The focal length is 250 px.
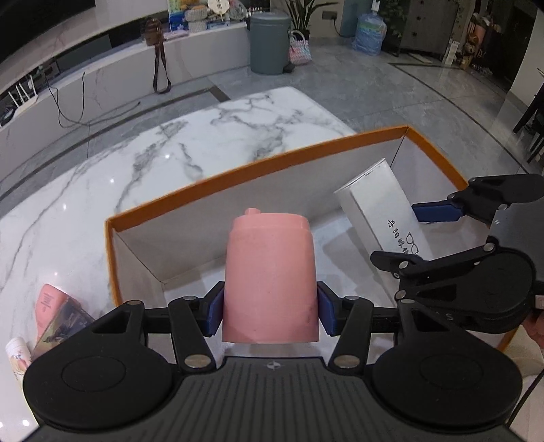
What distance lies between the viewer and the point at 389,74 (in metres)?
1.597

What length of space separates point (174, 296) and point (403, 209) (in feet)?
0.770

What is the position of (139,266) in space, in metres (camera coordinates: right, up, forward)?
(-0.114, -0.033, 0.194)

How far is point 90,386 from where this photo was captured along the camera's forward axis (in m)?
0.040

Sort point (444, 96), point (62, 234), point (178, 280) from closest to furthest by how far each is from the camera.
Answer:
1. point (178, 280)
2. point (62, 234)
3. point (444, 96)

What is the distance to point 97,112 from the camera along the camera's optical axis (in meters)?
1.142

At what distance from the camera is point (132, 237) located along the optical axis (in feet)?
0.577

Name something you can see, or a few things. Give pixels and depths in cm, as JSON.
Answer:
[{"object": "orange-rimmed open box", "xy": [258, 163], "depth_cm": 18.5}, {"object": "pink bottle", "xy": [270, 275], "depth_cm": 12.0}, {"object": "white marble tabletop", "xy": [204, 143], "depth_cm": 37.5}]

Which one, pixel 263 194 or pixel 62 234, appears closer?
pixel 263 194

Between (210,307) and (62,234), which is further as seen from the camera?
(62,234)

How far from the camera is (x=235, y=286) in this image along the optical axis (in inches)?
4.86

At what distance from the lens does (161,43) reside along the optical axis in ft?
3.529

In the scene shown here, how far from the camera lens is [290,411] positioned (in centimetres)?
4.4

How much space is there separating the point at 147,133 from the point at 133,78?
118.2 centimetres

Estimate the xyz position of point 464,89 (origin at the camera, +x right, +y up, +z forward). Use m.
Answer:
(1.982, 1.429, 1.772)

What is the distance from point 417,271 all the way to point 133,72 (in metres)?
1.614

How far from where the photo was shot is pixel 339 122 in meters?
0.418

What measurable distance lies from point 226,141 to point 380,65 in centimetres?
207.4
